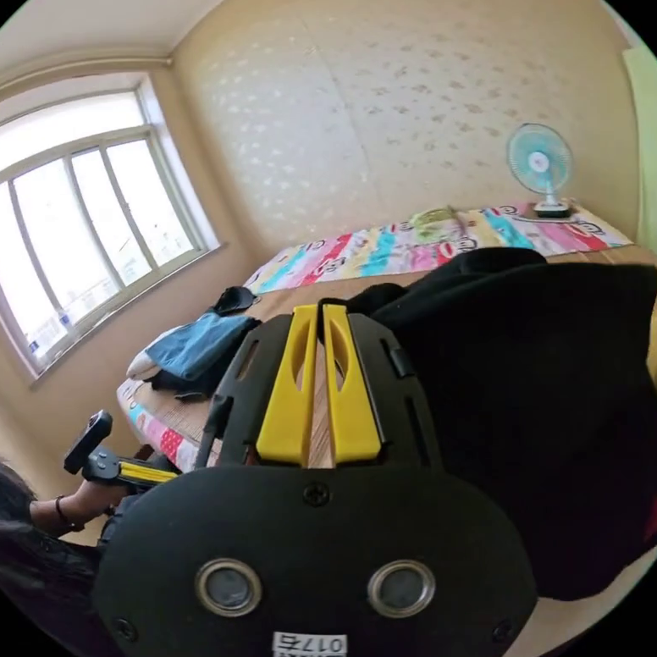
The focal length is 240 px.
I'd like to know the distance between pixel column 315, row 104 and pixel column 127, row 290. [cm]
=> It's about 199.6 centimetres.
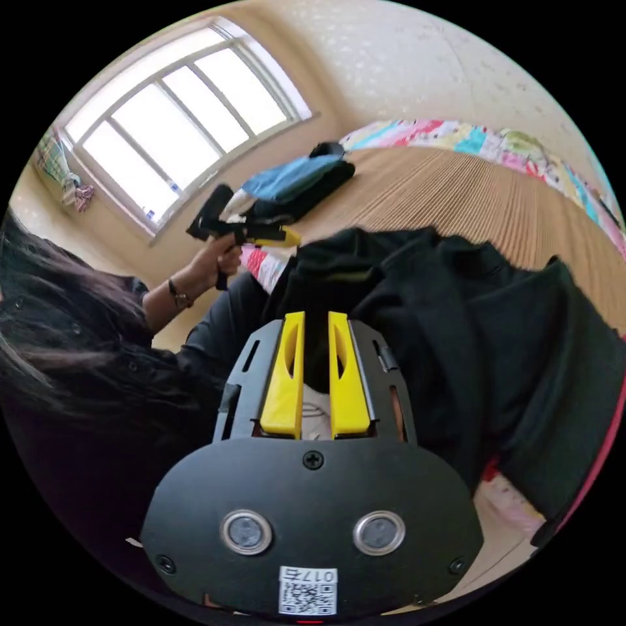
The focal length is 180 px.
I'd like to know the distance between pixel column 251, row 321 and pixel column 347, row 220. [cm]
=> It's about 40.8 centimetres.
